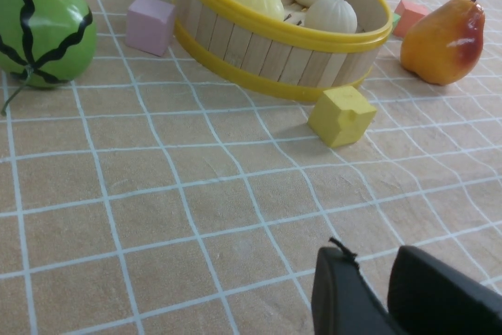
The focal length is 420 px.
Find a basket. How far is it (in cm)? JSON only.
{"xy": [288, 61], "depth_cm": 35.2}
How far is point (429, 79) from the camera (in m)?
0.463
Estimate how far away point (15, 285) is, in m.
0.204
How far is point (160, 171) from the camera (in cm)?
27.7
